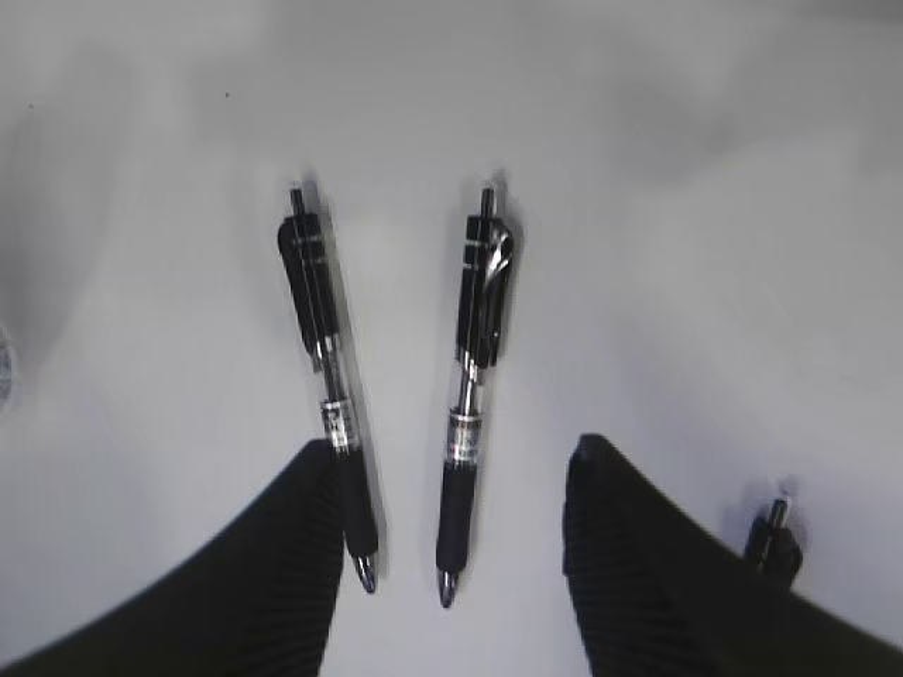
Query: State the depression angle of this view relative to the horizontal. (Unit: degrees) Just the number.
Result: 70
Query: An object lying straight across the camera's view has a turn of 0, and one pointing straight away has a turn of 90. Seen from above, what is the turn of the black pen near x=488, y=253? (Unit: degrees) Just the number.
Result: 85
